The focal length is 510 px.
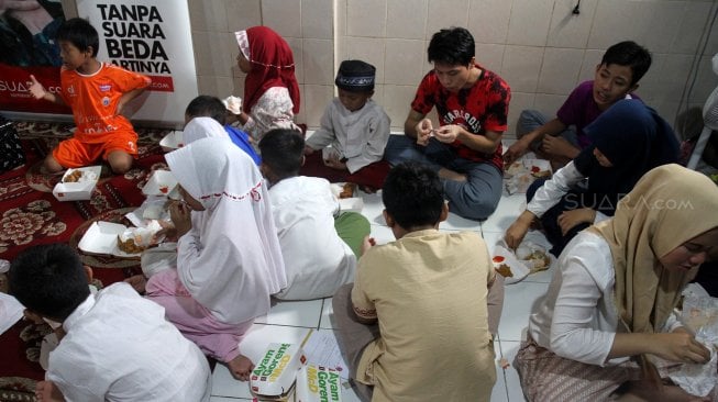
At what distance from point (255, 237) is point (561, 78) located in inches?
104

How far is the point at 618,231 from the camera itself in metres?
1.69

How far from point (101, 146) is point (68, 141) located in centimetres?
22

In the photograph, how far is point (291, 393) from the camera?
1.98 m

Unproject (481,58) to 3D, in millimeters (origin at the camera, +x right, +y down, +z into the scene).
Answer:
(860, -1003, 3602)

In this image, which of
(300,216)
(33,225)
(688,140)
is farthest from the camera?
(688,140)

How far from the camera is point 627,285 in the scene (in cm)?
170

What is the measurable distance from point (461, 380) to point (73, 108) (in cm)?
310

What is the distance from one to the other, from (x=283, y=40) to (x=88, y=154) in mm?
1509

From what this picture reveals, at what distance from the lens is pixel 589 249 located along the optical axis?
1688 mm

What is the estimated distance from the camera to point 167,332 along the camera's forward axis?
1.73m

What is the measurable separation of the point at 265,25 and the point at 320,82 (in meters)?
0.54

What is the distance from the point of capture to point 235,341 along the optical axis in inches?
85.3

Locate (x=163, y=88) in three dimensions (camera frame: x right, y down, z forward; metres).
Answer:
(-1.44, -0.83, 3.76)

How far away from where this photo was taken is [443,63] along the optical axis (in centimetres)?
270

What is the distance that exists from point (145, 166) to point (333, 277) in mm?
1801

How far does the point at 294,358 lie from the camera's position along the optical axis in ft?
6.60

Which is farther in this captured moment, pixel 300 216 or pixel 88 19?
pixel 88 19

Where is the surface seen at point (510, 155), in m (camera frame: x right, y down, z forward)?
(1.02, -0.31, 3.42)

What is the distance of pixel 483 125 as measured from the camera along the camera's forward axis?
9.98ft

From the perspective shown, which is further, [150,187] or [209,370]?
[150,187]

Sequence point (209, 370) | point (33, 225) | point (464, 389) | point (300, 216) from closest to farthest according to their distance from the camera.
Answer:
point (464, 389) < point (209, 370) < point (300, 216) < point (33, 225)

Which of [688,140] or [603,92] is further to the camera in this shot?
[688,140]
